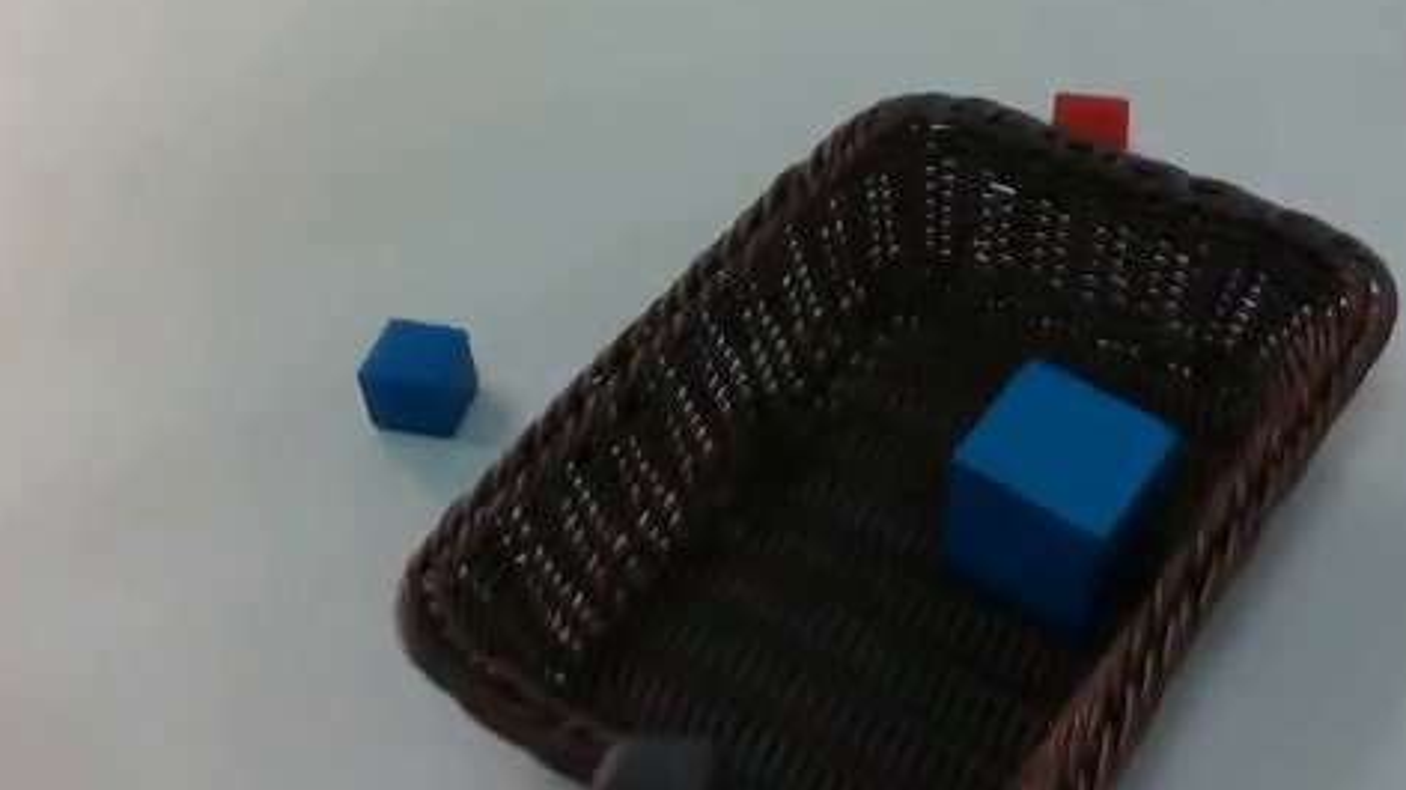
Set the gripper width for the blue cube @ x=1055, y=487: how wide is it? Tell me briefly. Around 5.4 cm, I'd say.
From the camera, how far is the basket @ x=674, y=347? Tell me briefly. It's roughly 55.3 cm from the lens.
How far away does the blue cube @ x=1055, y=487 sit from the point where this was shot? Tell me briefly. Roughly 50.8 cm.
